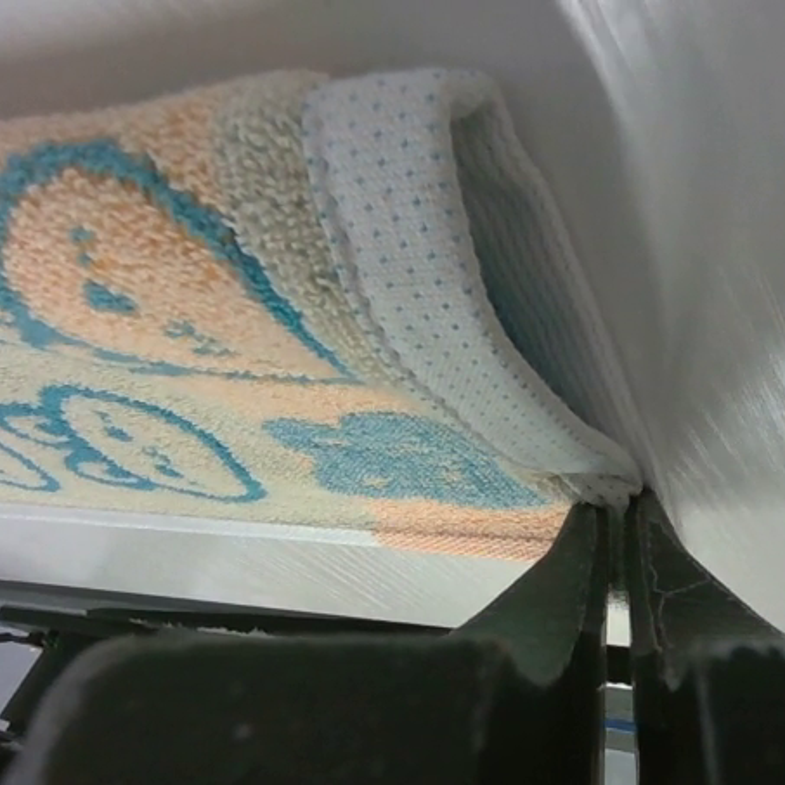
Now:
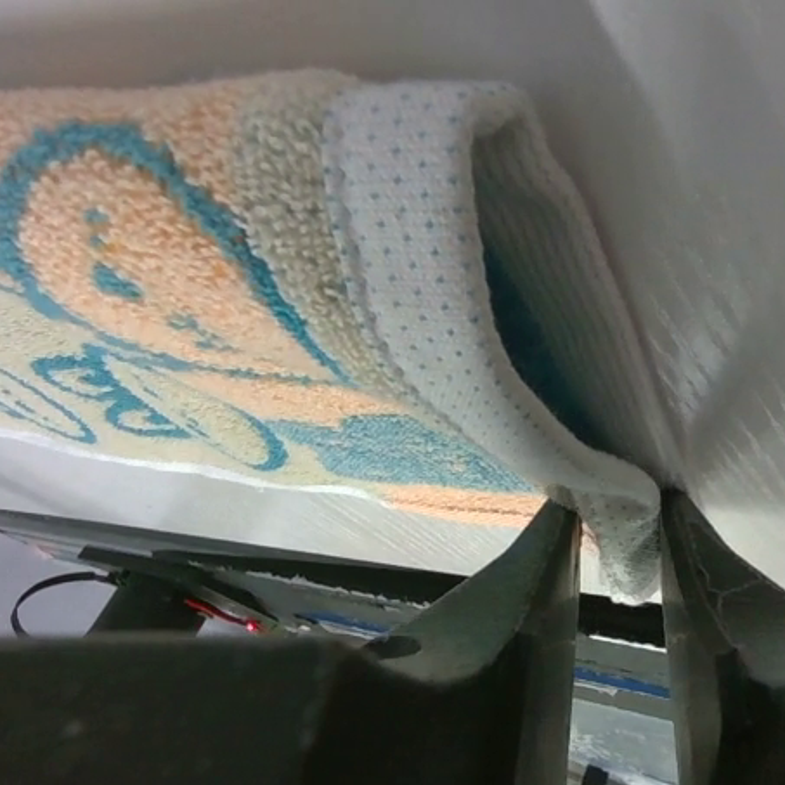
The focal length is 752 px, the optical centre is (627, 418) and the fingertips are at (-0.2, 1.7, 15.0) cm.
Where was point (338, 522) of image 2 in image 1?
[295, 567]
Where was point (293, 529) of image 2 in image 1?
[239, 579]
